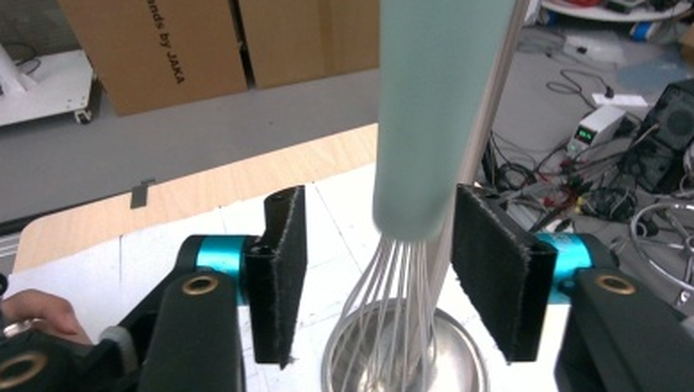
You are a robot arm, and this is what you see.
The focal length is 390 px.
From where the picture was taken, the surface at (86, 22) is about 146.9 cm away.
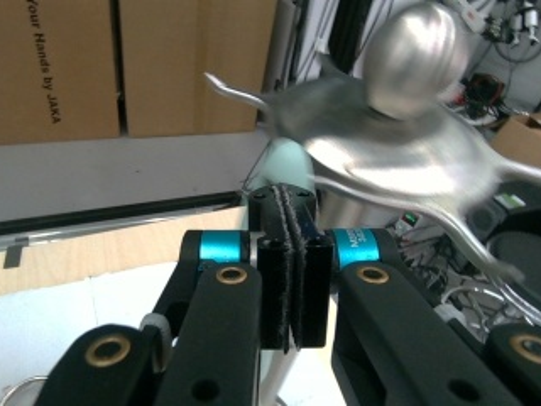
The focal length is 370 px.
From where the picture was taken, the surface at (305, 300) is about 8.5 cm away.
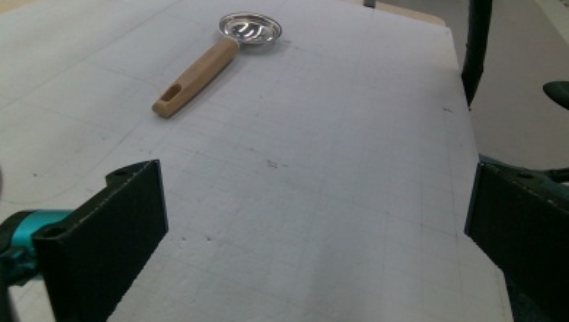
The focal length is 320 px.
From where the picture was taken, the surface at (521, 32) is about 223.3 cm away.
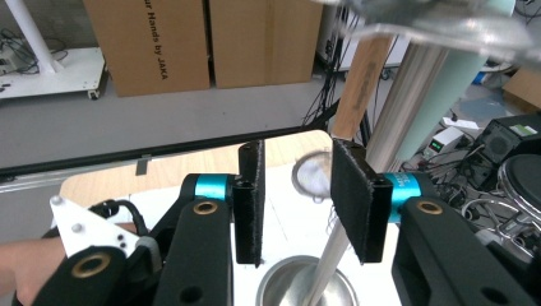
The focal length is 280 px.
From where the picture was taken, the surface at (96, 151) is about 145.4 cm away.
